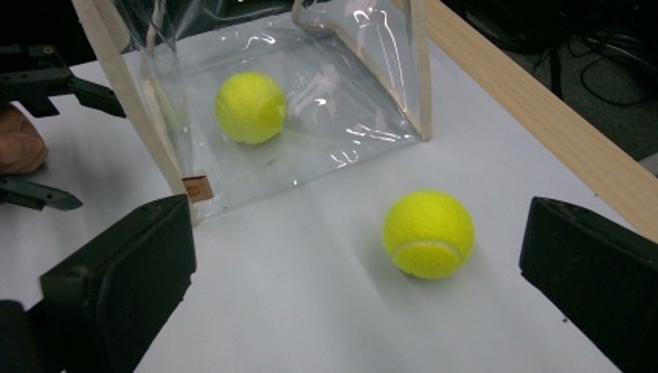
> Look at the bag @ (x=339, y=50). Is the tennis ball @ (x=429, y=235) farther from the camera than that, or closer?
Closer.
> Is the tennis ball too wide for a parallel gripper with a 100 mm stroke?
No.
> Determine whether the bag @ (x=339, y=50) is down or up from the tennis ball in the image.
Up.
